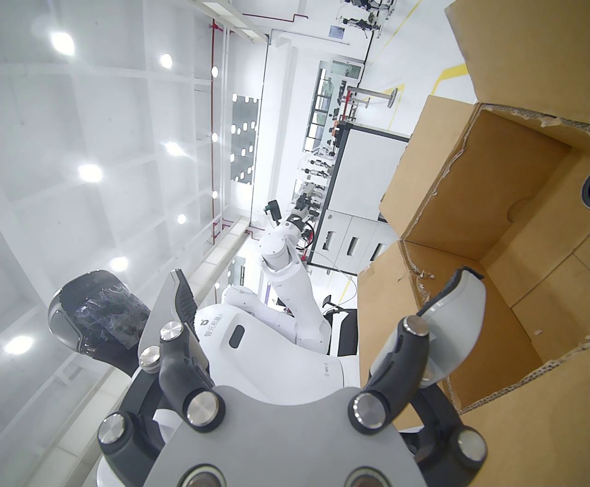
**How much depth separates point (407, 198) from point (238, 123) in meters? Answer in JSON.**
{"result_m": 5.01}

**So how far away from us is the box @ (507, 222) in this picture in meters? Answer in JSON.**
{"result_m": 0.36}

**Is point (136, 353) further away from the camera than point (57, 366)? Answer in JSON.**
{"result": false}

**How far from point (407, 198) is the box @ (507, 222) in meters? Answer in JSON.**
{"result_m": 0.16}

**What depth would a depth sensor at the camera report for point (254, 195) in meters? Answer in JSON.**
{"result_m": 6.20}

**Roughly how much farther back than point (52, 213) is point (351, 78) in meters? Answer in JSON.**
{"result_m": 1.82}

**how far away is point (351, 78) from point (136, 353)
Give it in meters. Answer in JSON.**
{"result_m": 5.58}

